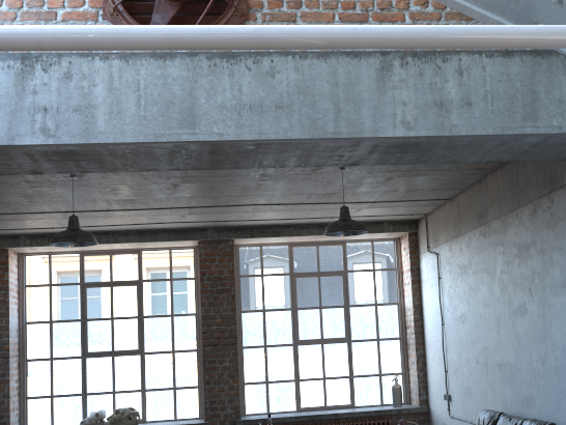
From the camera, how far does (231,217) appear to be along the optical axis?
13.9 metres

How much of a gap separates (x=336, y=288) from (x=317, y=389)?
1.73 m

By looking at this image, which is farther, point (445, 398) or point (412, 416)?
point (412, 416)

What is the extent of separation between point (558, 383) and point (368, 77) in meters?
4.05

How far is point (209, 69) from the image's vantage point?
268 inches

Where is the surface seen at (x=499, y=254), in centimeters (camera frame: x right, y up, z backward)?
(258, -50, -1081)

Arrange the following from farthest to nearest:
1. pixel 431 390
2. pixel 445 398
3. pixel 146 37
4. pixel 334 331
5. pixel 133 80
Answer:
pixel 334 331
pixel 431 390
pixel 445 398
pixel 133 80
pixel 146 37

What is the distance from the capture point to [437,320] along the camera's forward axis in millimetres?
13997

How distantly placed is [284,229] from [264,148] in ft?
26.2

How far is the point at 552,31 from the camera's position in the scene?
3637mm

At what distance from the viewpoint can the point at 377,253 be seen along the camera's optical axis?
628 inches

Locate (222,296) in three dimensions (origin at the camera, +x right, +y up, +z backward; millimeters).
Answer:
(-961, -1357, -14884)

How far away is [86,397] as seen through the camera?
15.3m

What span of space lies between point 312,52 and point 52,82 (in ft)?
6.16

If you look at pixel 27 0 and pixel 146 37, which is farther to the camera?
pixel 27 0

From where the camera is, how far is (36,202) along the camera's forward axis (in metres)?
11.9

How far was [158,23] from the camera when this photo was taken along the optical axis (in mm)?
7060

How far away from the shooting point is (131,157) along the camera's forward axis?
7.18m

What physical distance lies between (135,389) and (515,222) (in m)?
7.74

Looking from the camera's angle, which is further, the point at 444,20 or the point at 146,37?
the point at 444,20

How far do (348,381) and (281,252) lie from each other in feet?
8.17

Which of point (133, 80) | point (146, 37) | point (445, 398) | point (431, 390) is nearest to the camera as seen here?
point (146, 37)

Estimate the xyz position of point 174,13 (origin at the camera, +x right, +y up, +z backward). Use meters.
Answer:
(-0.81, 1.50, -7.07)
